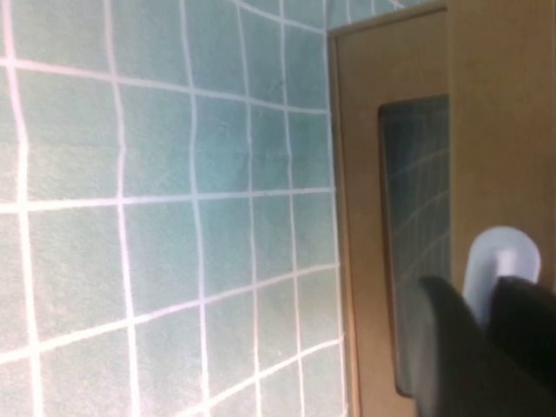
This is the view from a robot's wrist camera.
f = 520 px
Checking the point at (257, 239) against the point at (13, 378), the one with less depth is the point at (13, 378).
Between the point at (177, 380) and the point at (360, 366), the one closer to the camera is the point at (177, 380).
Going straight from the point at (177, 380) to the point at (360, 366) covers 146mm.
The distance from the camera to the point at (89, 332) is 200mm.
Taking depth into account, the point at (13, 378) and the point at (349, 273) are 212mm apart.
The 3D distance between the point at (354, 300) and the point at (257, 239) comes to 92mm.
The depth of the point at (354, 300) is 337mm.
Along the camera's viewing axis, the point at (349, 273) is 338mm out.
